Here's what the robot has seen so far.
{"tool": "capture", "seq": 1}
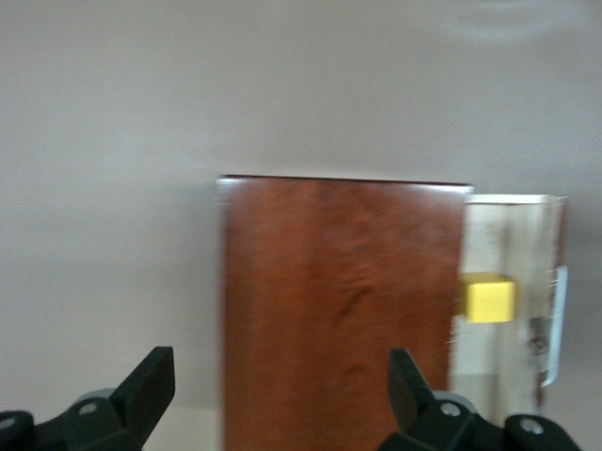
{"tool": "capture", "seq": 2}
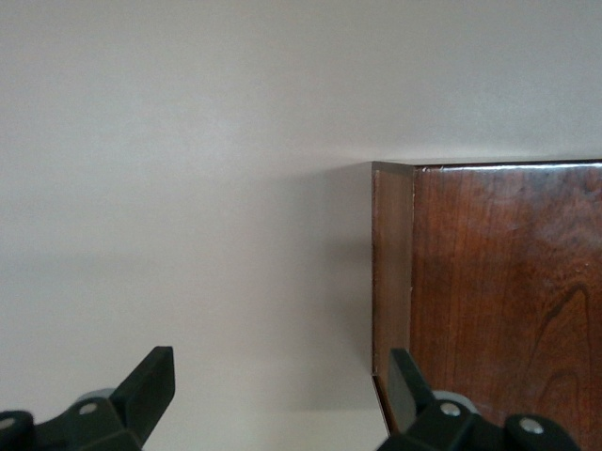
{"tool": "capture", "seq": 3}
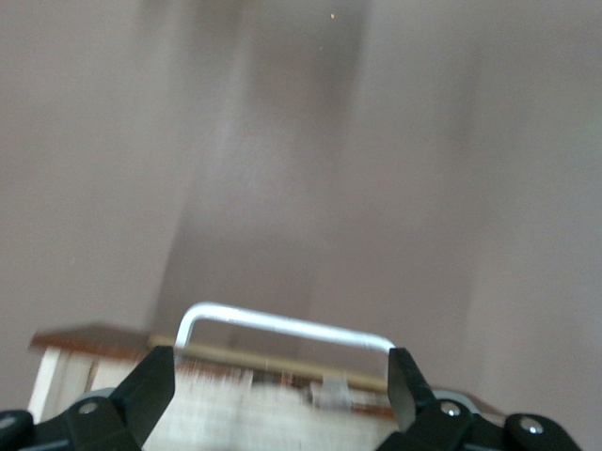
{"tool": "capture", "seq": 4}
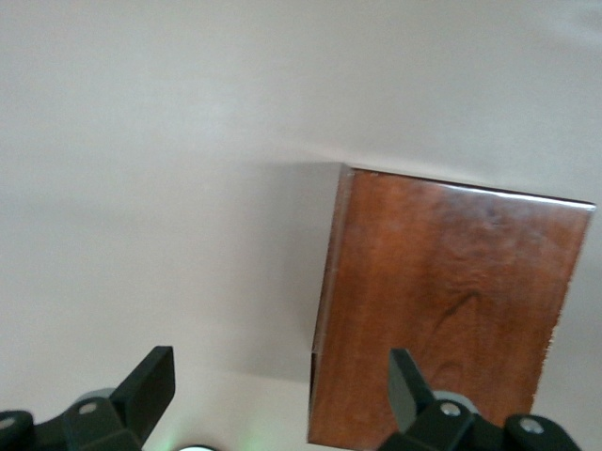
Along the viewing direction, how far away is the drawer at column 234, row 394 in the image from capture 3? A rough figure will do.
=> roughly 10 inches
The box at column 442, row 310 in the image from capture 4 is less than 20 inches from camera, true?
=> yes
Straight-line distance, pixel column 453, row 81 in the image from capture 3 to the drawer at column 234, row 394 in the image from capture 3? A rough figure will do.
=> roughly 17 inches
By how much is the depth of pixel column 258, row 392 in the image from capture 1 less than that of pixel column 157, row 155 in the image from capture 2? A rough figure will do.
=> 5 inches
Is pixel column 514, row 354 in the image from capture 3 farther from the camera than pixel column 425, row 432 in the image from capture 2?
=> yes
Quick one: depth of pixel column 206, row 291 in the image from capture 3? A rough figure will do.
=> roughly 17 inches
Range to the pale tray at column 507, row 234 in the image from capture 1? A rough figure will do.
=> roughly 18 inches
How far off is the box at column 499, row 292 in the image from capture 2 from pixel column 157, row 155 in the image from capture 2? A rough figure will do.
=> roughly 19 inches
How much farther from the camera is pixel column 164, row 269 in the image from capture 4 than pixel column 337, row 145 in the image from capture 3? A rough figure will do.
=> 8 inches
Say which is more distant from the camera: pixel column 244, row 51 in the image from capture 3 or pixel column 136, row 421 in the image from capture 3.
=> pixel column 244, row 51 in the image from capture 3
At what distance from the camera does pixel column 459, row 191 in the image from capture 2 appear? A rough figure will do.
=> roughly 13 inches
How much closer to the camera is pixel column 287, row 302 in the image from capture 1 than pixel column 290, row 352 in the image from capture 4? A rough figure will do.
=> 11 inches
